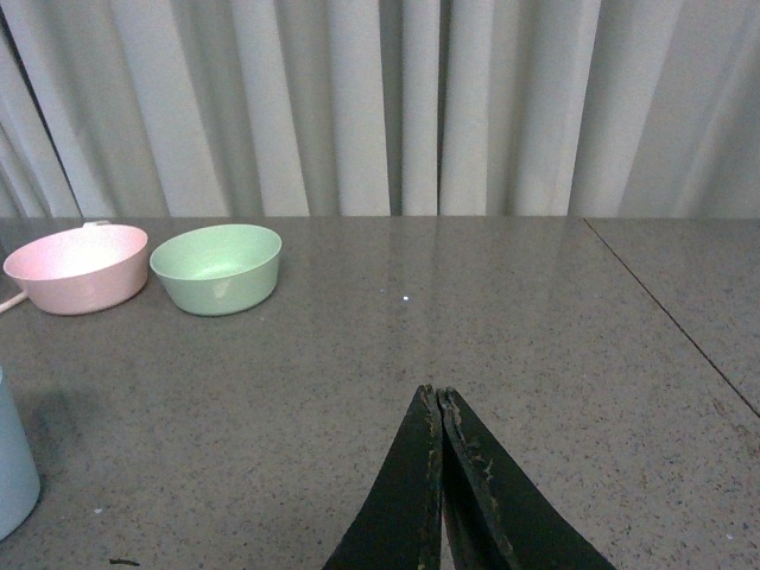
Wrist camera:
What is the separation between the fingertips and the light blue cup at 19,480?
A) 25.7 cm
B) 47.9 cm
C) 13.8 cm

A) 25.7 cm

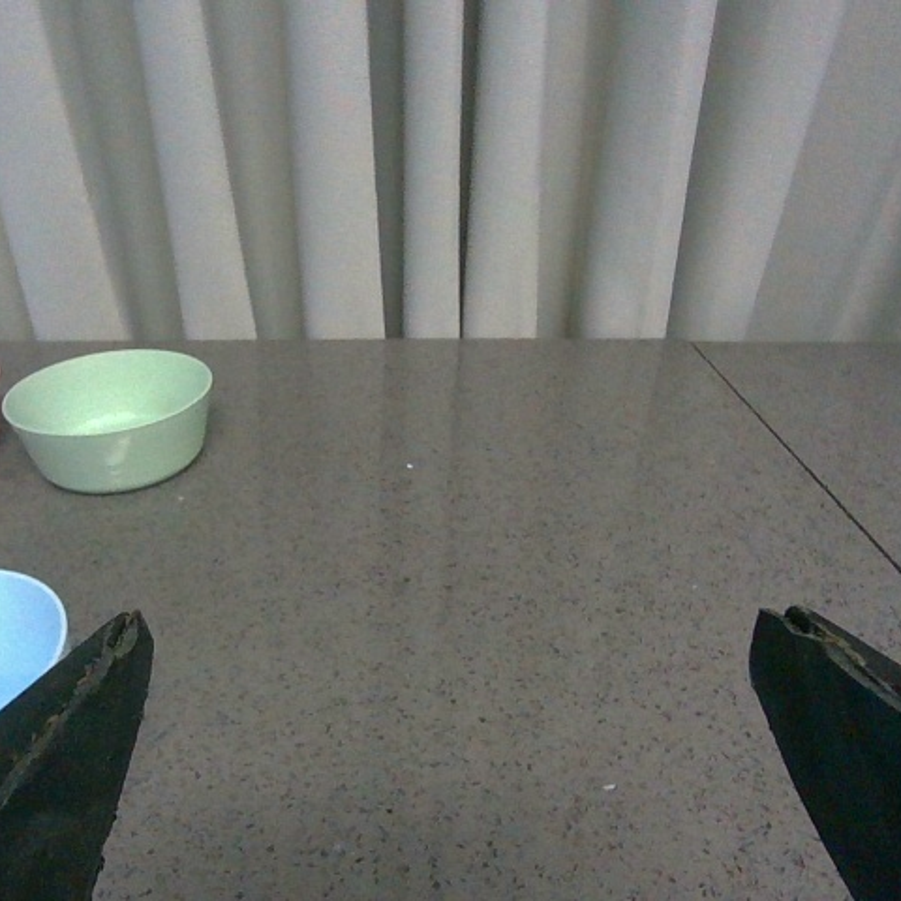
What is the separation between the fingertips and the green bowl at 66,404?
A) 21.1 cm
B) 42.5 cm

B) 42.5 cm

